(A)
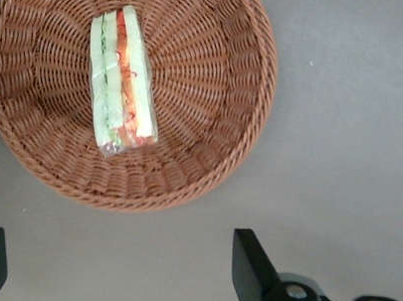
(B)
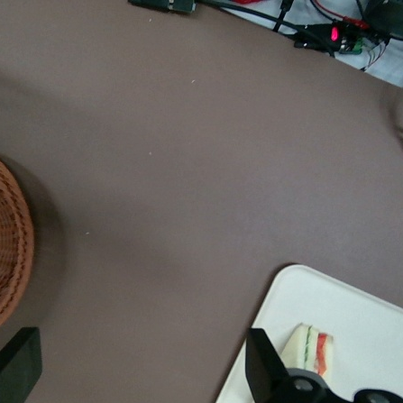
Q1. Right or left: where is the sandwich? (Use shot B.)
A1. right

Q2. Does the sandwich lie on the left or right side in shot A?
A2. left

